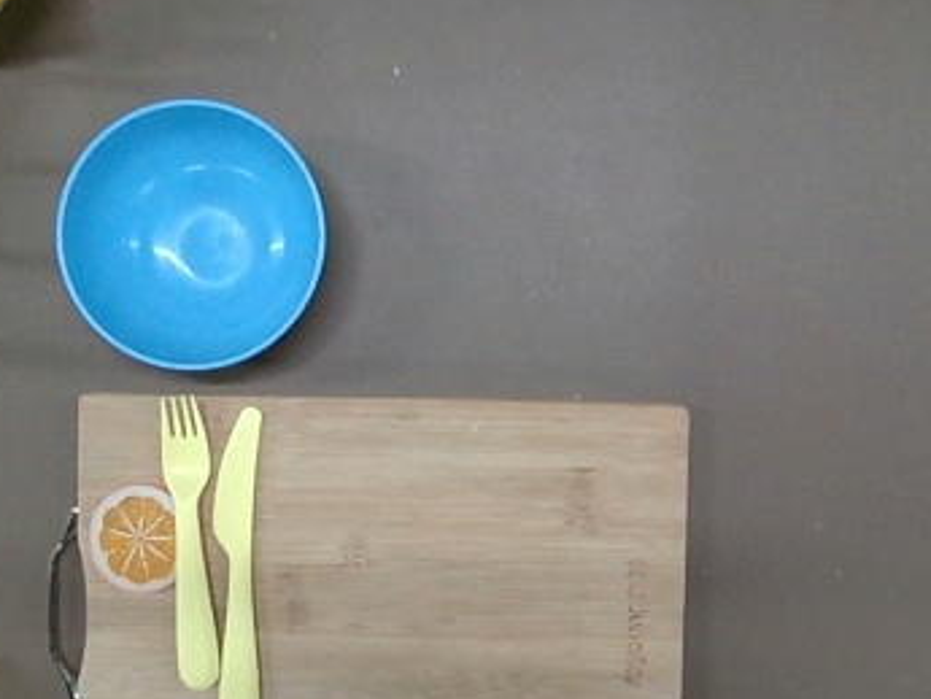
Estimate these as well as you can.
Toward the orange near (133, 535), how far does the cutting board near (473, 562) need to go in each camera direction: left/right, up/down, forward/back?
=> 18.3cm to the left, 1.5cm up and 0.4cm back
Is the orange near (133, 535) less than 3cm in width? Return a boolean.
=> false
